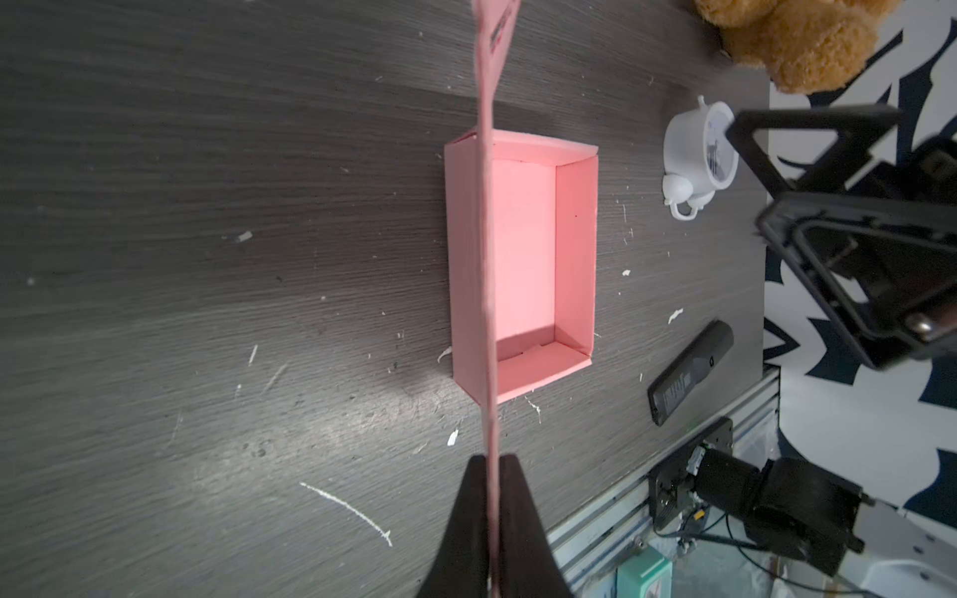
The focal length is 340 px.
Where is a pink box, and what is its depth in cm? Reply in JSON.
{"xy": [543, 185], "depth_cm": 26.3}
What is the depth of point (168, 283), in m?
0.156
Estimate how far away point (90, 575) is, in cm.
14.9
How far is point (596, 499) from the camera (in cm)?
34.5
